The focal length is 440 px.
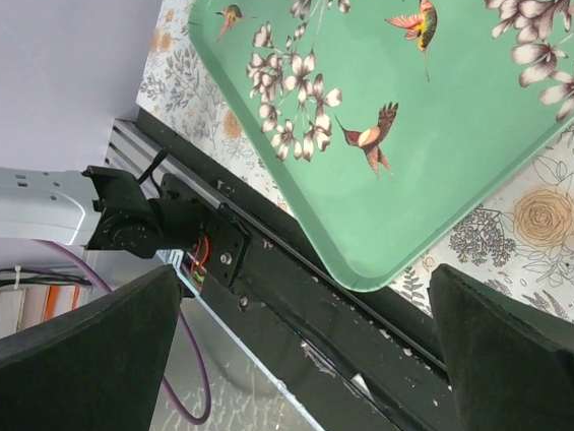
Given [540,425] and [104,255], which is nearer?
[540,425]

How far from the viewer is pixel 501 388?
0.300ft

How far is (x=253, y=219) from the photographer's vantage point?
0.506 metres

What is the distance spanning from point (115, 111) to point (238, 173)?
0.353 metres

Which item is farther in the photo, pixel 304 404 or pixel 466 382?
pixel 304 404

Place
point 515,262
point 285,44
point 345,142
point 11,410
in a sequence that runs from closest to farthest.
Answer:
point 11,410 < point 515,262 < point 345,142 < point 285,44

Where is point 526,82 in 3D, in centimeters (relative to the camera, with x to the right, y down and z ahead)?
(16.8, -9.3, 29.9)

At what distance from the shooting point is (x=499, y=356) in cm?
9.2

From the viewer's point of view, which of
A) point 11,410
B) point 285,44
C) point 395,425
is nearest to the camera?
point 11,410

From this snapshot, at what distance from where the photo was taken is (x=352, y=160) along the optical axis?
0.402m

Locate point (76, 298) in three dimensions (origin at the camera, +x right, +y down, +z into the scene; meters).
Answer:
(-0.403, 0.159, 0.855)

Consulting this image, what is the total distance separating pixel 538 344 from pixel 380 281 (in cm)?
29.1

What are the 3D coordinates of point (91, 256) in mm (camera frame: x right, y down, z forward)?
(-337, 71, 772)

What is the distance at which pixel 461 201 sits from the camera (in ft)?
1.078

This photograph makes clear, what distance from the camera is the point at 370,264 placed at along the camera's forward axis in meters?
0.385

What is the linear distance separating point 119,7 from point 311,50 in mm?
404

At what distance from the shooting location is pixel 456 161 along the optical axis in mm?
332

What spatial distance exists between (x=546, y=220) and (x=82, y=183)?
1.344 feet

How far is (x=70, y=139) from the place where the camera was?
732 millimetres

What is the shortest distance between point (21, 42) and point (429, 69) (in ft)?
1.877

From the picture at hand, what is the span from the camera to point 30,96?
2.182 ft

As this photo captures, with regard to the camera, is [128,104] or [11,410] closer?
[11,410]

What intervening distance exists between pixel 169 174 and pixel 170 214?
0.120 m
